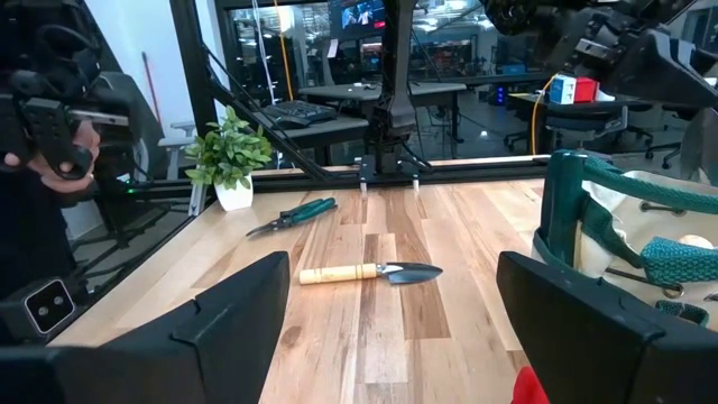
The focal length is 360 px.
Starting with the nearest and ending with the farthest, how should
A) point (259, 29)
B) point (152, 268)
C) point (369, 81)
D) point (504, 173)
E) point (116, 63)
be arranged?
1. point (152, 268)
2. point (504, 173)
3. point (369, 81)
4. point (116, 63)
5. point (259, 29)

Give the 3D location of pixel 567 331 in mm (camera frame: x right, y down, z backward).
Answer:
(42, 27, -76)

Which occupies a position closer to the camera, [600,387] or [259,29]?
[600,387]

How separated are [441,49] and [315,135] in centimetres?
342.8

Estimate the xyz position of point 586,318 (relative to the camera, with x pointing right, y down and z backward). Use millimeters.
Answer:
(43, 23, -71)

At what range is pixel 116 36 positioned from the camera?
293.6 centimetres

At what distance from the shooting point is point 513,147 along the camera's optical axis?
386.3cm

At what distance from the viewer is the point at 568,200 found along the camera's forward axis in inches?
9.55

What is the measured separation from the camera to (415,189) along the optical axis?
72.9 cm

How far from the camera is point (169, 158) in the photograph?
200.7cm

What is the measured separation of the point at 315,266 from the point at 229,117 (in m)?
0.349

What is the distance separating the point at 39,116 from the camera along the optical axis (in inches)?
12.27

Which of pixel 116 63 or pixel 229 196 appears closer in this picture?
pixel 229 196

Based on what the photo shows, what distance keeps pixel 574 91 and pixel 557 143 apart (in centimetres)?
165.1

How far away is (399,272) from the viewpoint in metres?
0.439

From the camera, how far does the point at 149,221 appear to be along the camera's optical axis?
660 millimetres

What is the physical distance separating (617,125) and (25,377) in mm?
3990
